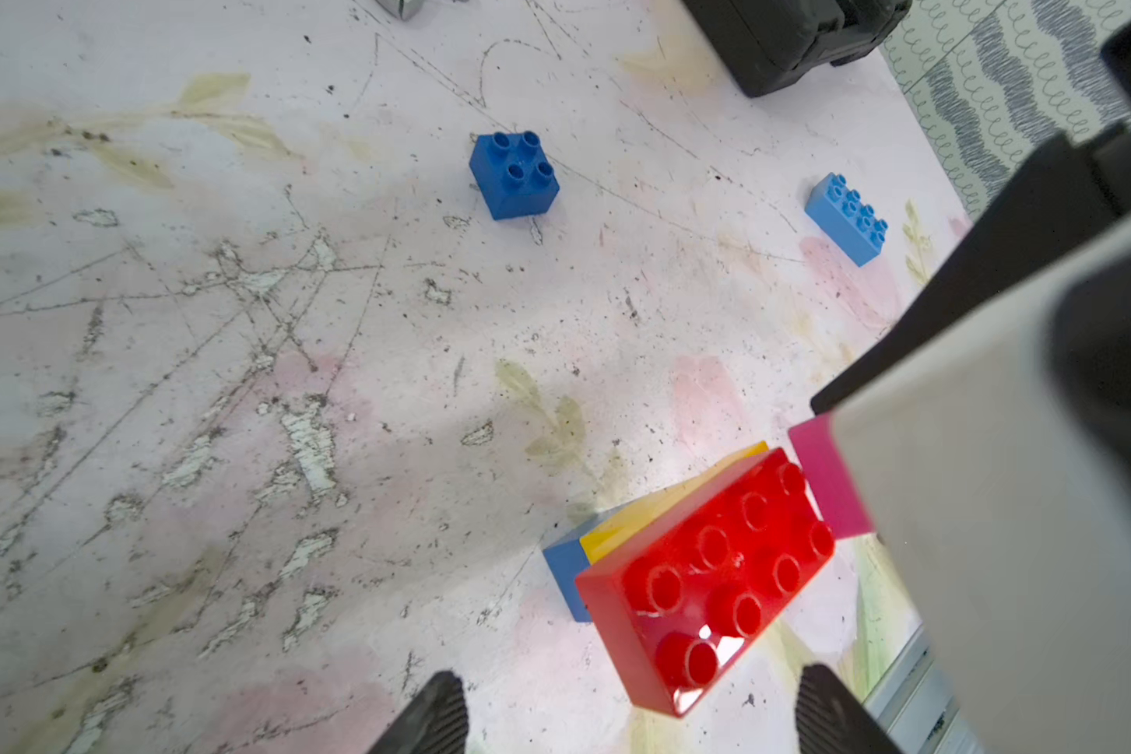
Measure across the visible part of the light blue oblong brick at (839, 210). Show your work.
True size ≈ 6.9 cm
Opposite edges: (816, 185), (879, 253)
Apparent size = √((879 − 816)² + (253 − 185)²) = 93 px
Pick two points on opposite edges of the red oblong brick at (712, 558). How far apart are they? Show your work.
True size ≈ 6.7 cm
Opposite edges: (614, 664), (799, 466)
Apparent size = √((799 − 614)² + (664 − 466)²) = 271 px
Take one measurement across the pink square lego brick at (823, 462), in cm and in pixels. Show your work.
True size ≈ 3.2 cm
Opposite edges: (807, 420), (852, 536)
Apparent size = √((852 − 807)² + (536 − 420)²) = 124 px
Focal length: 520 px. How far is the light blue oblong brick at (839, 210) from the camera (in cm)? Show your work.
Depth = focal length × true size / apparent size = 520 × 6.9 / 93 = 38.6 cm
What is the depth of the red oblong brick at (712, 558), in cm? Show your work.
Depth = focal length × true size / apparent size = 520 × 6.7 / 271 = 12.9 cm
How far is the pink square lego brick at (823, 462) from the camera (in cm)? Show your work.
Depth = focal length × true size / apparent size = 520 × 3.2 / 124 = 13.4 cm
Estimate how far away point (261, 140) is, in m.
0.21
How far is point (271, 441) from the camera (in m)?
0.19
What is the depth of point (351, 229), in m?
0.22
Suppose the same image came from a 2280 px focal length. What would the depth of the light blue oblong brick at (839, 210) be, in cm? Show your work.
Depth = focal length × true size / apparent size = 2280 × 6.9 / 93 = 169.2 cm
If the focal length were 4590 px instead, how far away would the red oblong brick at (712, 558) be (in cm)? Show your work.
Depth = focal length × true size / apparent size = 4590 × 6.7 / 271 = 113.5 cm
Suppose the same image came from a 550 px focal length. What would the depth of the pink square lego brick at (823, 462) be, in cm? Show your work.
Depth = focal length × true size / apparent size = 550 × 3.2 / 124 = 14.2 cm
